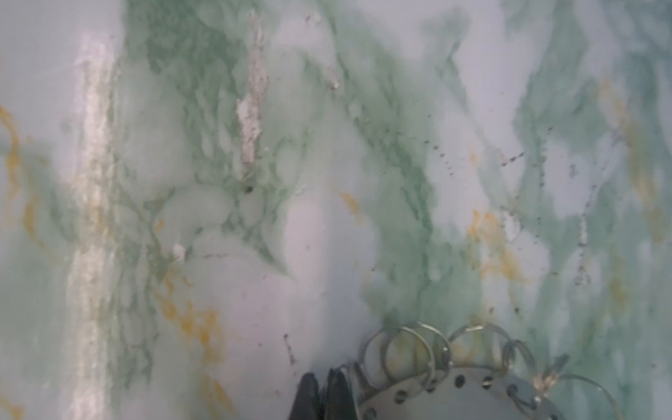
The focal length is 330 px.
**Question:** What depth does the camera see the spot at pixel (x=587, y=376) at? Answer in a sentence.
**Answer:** The spot at pixel (x=587, y=376) lies at roughly 13.9 centimeters from the camera.

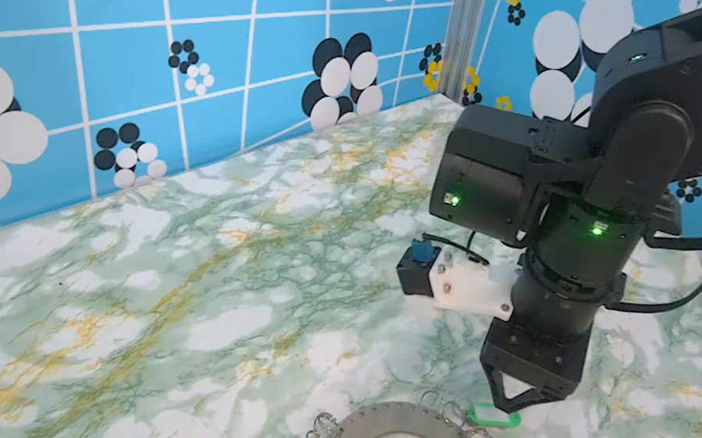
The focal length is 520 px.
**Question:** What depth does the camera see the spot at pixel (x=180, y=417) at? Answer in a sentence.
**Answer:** The spot at pixel (x=180, y=417) lies at roughly 41.6 centimeters from the camera.

